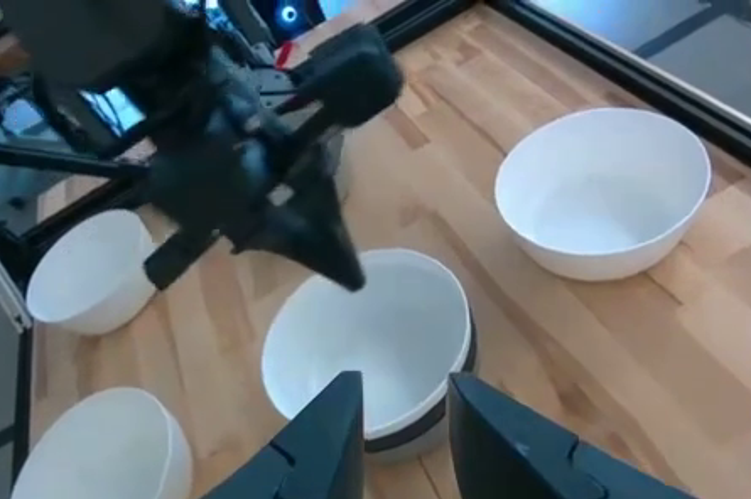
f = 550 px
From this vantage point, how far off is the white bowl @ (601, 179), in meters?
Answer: 0.50 meters
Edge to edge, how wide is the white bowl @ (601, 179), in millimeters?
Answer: 160 millimeters
